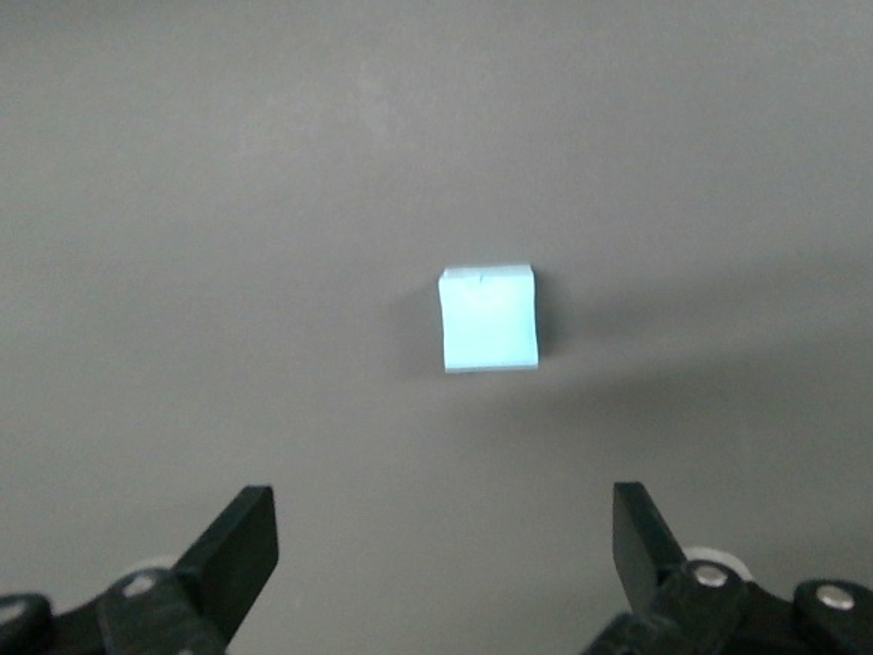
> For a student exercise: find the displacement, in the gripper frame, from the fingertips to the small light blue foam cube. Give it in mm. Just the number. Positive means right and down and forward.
+12, -47, +200
